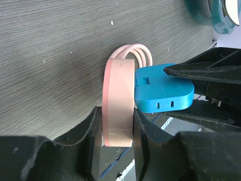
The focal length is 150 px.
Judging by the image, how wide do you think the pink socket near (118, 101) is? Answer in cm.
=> approximately 2.7 cm
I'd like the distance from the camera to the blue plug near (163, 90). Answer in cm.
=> approximately 13.6 cm
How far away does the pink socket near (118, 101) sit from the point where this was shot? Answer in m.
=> approximately 0.126 m
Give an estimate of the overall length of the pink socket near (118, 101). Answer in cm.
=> approximately 8.3 cm
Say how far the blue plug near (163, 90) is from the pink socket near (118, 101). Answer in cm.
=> approximately 4.4 cm
